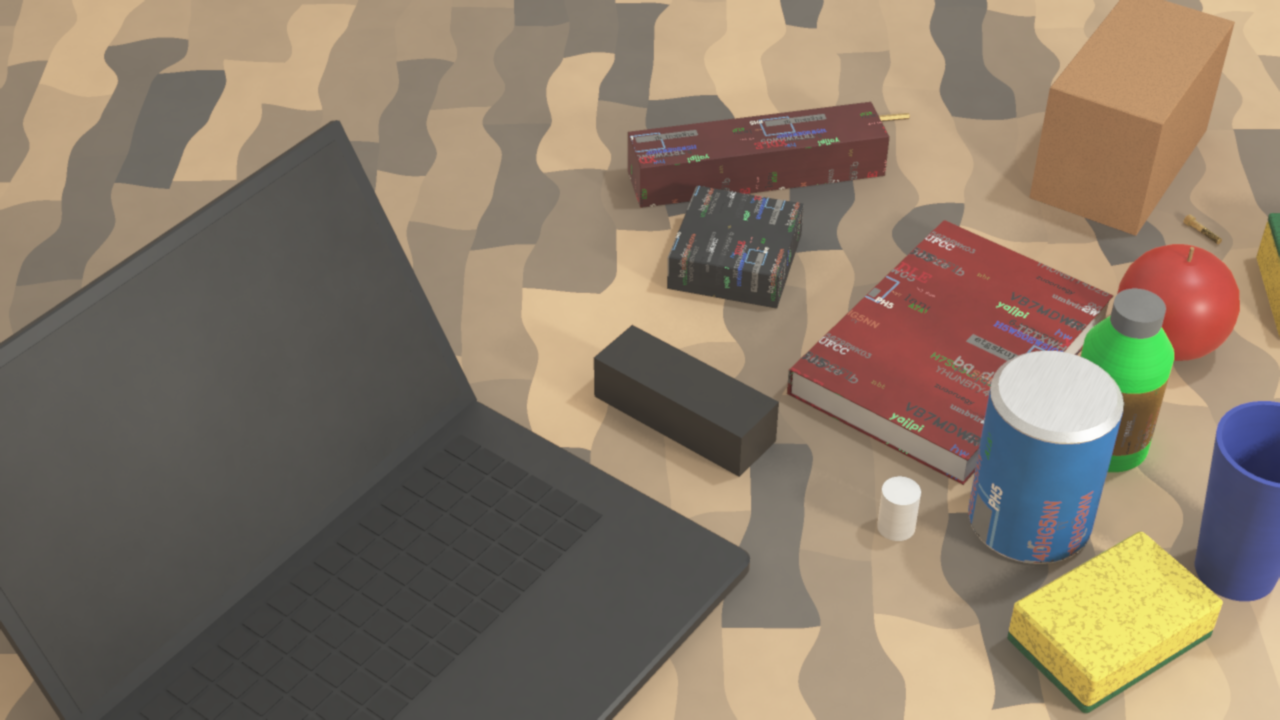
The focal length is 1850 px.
If you measured from the camera, would the can seen at (1044,456) or the bolt seen at (1201,228) be closer?
=> the can
Work out how far the book seen at (942,345) is from the camera's viewpoint. Use centimeters. Round it.
=> about 119 centimeters
Order the point at (279,708) and the box seen at (735,246) by distance to the camera: which is closest?
=> the point at (279,708)
What depth would a depth sensor at the camera report for the point at (566,533) (centimeters)? Round it.
=> about 109 centimeters
